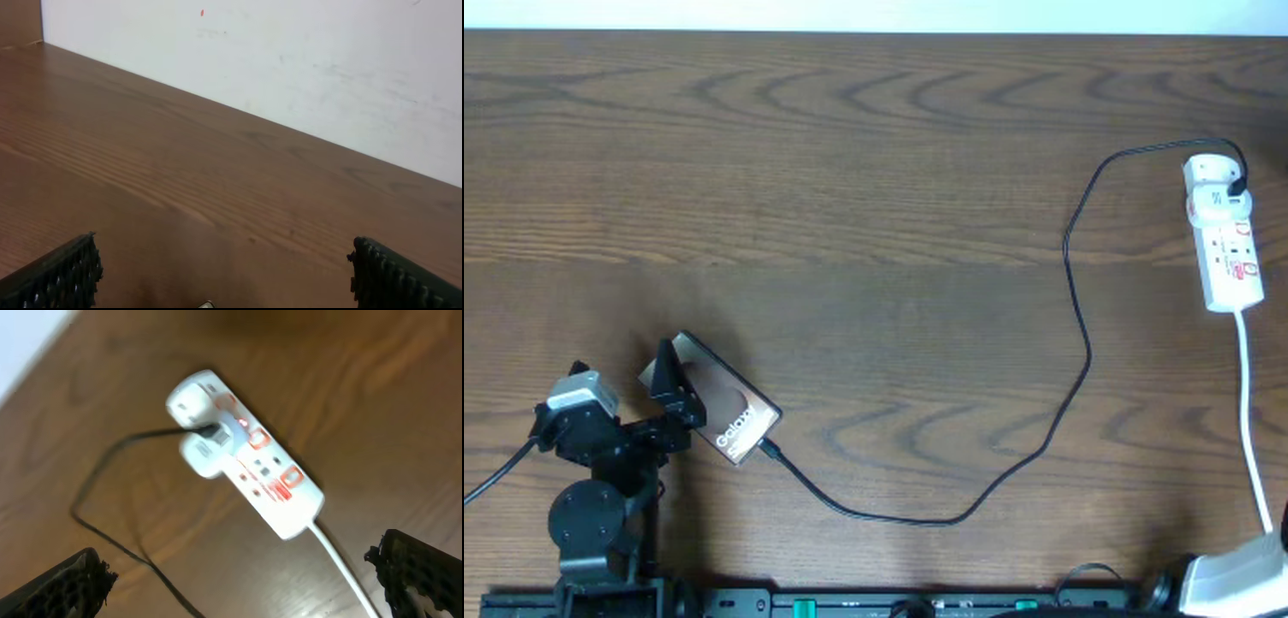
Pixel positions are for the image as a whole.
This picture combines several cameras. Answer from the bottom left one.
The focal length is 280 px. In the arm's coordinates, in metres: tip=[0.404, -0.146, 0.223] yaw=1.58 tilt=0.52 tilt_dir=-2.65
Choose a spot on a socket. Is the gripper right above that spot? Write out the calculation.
Socket: at (255, 462)
Going straight down, the gripper lands at: (281, 500)
Offset right in the picture ~ -0.029 m
Offset up in the picture ~ 0.040 m
Picture right, in the arm's axes = (cos(yaw), sin(yaw)) = (cos(1.58), sin(1.58)) = (-0.009, 1.000)
Picture up, in the arm's axes = (-sin(yaw), cos(yaw)) = (-1.000, -0.009)
Move = offset right * picture right + offset up * picture up = -0.029 * (-0.009, 1.000) + 0.040 * (-1.000, -0.009) = (-0.040, -0.029) m
Target = tip + move = (0.404, -0.146) + (-0.040, -0.029) = (0.364, -0.175) m
Length of the move = sqrt((-0.040)**2 + (-0.029)**2) = 0.049 m
Lined up (within 0.02 m)? 0.049 >= 0.02, so no
